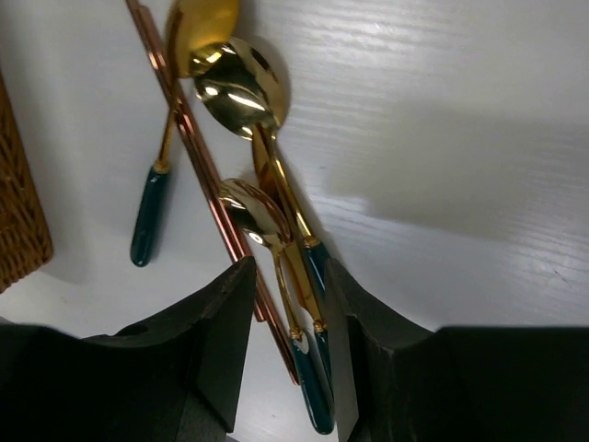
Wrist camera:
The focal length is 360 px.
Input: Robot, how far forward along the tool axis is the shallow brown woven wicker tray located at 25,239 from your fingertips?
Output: 7.7 cm forward.
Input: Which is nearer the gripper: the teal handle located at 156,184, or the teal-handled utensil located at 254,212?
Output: It's the teal-handled utensil that's closer.
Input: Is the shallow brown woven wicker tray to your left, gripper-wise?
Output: Yes
